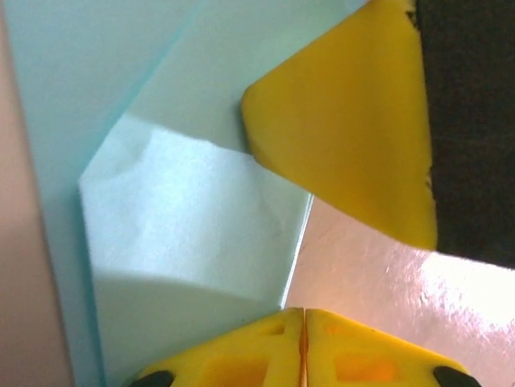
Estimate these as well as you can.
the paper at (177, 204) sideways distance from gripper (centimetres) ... left by 2.3
